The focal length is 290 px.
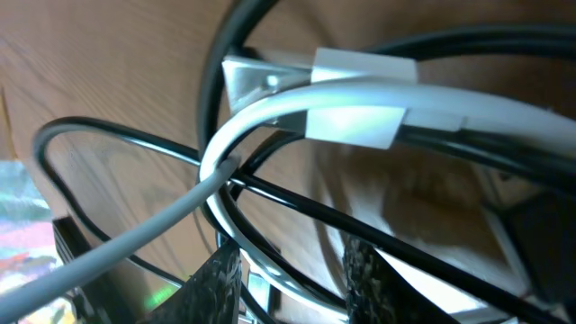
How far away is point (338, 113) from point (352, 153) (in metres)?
0.043

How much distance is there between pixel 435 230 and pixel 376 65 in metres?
0.062

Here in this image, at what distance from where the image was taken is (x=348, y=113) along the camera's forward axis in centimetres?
6.9

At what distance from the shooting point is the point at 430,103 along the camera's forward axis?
0.197 feet

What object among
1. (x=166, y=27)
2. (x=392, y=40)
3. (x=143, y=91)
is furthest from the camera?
(x=143, y=91)

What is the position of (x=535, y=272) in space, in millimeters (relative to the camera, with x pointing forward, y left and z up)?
(81, -70, -31)

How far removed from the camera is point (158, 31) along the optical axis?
0.179 m

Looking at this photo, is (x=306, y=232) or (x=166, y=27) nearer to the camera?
(x=306, y=232)

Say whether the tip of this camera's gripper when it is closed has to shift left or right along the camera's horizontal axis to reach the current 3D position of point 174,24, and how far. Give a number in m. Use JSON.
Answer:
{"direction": "left", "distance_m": 0.064}

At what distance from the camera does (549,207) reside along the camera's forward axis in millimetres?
76

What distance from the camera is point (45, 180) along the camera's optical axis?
490 millimetres

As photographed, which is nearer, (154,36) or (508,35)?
(508,35)

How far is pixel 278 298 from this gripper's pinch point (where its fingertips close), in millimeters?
71

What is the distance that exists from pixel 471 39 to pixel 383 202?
0.189ft

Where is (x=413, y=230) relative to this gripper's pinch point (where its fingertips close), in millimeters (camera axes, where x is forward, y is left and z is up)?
(6, -45, 11)

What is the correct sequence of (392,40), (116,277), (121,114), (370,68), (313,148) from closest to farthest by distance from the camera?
(370,68)
(392,40)
(313,148)
(121,114)
(116,277)

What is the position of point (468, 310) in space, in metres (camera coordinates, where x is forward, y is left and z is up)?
(0.093, -0.059, -0.048)

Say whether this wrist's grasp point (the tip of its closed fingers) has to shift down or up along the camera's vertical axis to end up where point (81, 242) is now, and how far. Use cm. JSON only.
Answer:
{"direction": "down", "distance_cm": 7.7}

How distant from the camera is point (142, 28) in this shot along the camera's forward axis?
0.627 feet

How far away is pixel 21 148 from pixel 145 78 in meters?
0.588

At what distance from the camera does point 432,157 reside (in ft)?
0.302

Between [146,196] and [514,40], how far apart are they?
245mm

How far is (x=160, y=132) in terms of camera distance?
0.664 feet

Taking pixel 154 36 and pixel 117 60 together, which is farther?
pixel 117 60

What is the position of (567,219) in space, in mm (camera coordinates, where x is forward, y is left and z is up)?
(74, -72, -15)

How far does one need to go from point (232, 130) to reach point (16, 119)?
690mm

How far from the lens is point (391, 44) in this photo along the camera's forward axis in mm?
92
